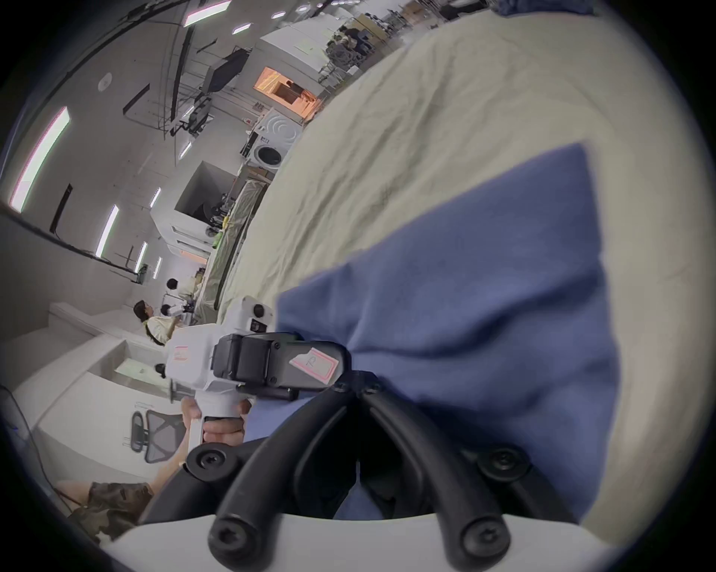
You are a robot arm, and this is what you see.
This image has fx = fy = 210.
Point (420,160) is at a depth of 7 in.
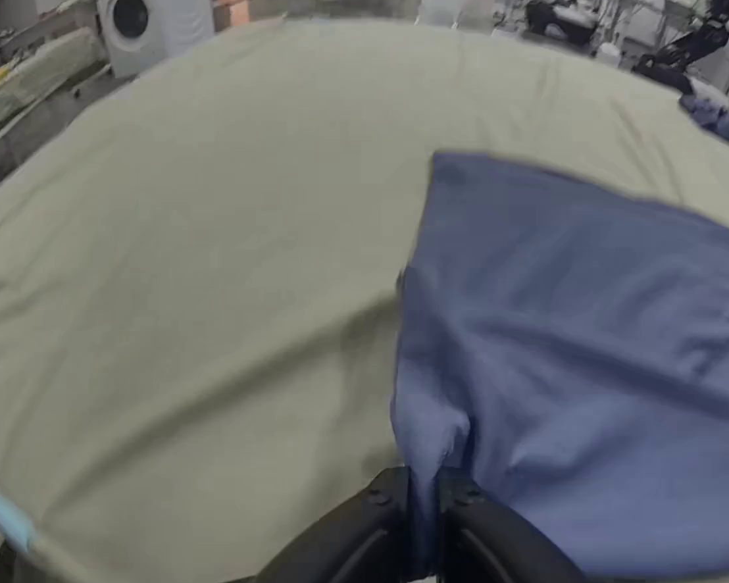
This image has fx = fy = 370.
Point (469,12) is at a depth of 142 in.
